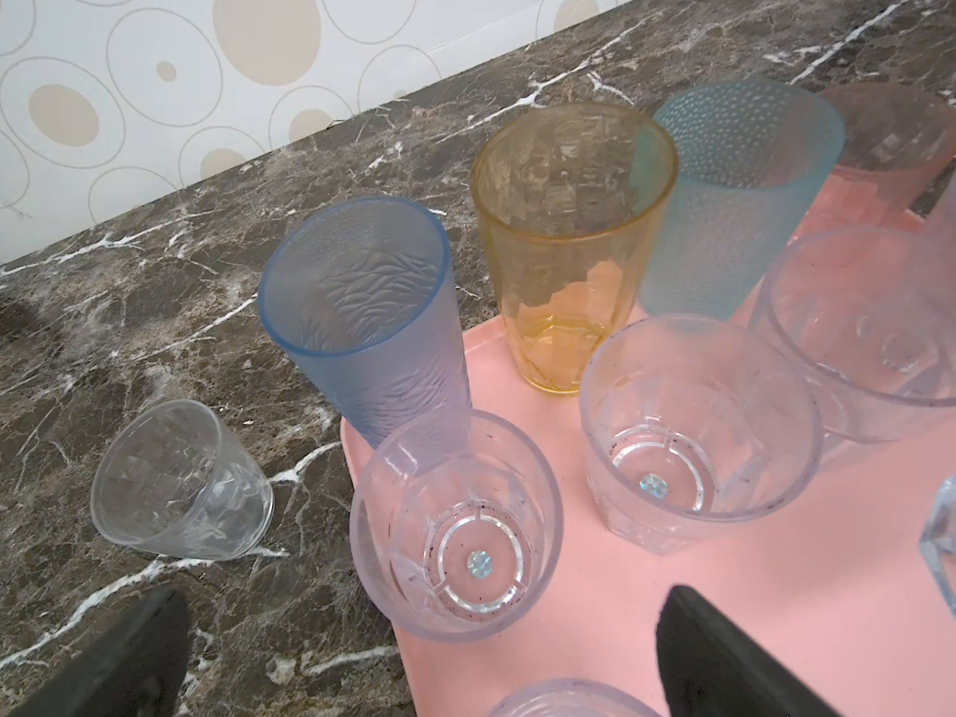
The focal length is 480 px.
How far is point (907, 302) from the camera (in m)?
0.216
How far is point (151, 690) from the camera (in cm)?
8.3
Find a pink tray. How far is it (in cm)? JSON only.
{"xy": [819, 578], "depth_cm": 22.0}
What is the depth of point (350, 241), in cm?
22.4
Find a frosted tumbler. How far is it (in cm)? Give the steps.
Pixel: (371, 265)
Endpoints: (325, 209), (412, 417)
Apparent size = √((412 - 325)² + (417 - 209)²) = 225 px
True size ≈ 9.8 cm
Distance = focal length · true size / apparent size = 480 · 9.8 / 225 = 20.9 cm
